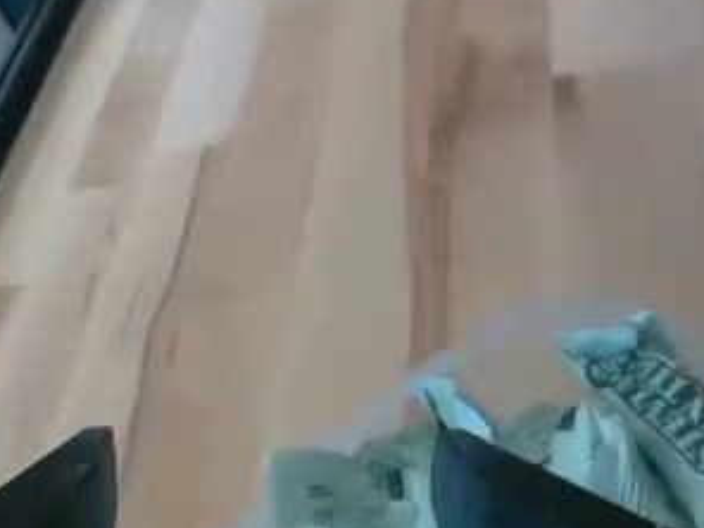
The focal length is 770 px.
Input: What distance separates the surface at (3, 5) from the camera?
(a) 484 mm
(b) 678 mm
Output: a
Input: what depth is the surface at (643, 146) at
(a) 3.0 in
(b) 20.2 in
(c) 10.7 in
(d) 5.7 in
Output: c
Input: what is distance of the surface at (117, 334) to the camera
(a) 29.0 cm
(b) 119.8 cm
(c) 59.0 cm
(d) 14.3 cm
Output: a
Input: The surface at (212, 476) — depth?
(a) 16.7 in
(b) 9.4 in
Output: b
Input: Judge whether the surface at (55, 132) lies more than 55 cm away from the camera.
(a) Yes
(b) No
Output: b
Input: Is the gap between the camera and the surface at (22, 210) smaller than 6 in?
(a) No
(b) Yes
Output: a
